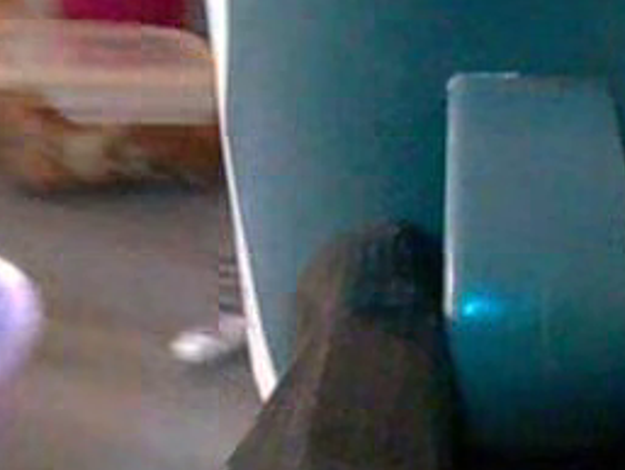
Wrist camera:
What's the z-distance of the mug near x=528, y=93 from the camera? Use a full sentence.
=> Along the camera's viewing axis, the mug near x=528, y=93 is 3.4 in out.
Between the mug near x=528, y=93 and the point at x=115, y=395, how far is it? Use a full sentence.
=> As the crow flies, the point at x=115, y=395 to the mug near x=528, y=93 is 9.9 in.
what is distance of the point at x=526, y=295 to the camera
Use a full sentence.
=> The estimated depth of the point at x=526, y=295 from the camera is 2.7 in.
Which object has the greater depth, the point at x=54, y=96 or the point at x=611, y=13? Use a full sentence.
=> Comparing the point at x=54, y=96 with the point at x=611, y=13, the object at greater depth is the point at x=54, y=96.
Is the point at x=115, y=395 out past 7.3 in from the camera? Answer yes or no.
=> yes
